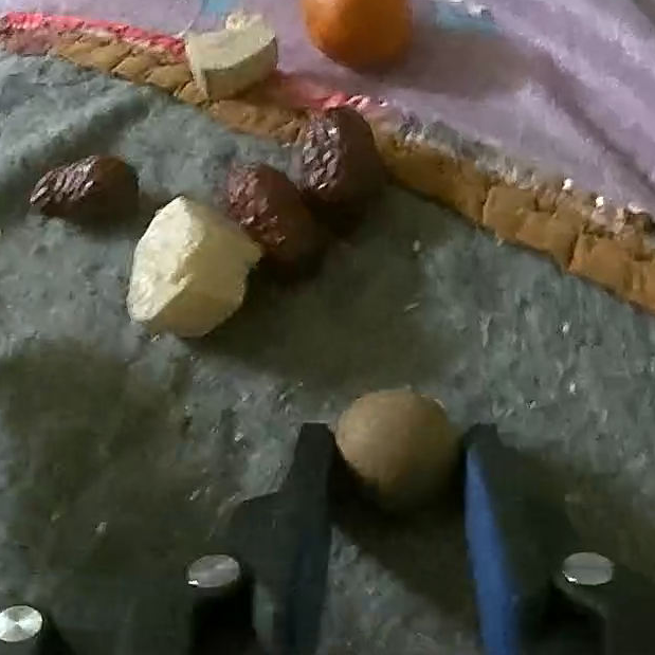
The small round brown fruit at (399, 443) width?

approx. 19 mm

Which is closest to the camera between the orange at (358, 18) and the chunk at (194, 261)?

the chunk

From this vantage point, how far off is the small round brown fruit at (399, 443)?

approx. 109 mm

